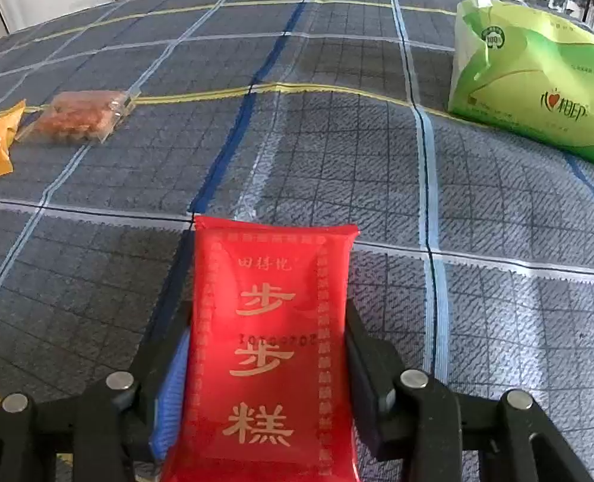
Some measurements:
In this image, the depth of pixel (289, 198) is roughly 16 cm.
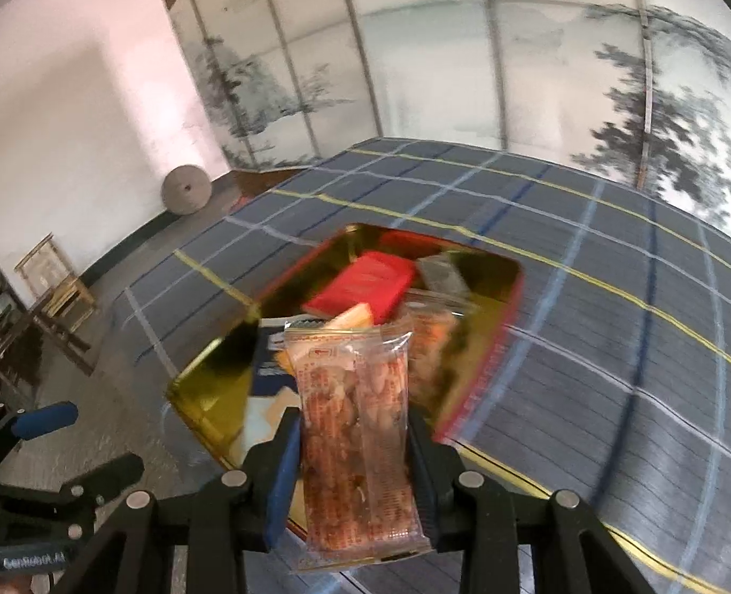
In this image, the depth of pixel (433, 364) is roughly 19 cm.
